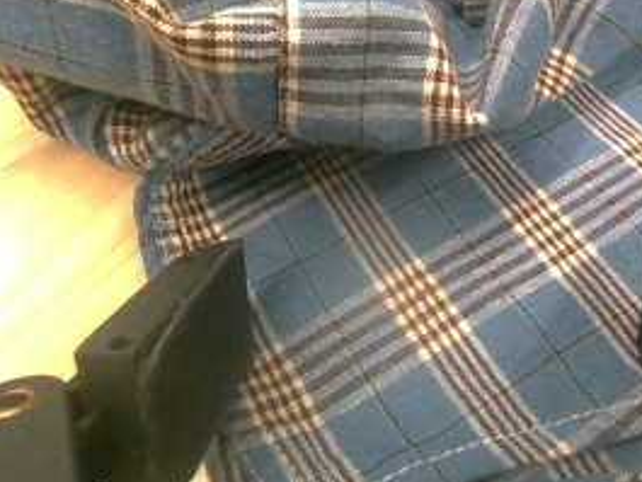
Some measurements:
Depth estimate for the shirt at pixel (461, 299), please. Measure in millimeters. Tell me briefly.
Roughly 103mm.
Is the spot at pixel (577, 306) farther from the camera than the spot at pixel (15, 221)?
no
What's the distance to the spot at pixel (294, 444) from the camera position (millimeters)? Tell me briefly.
95mm, roughly.
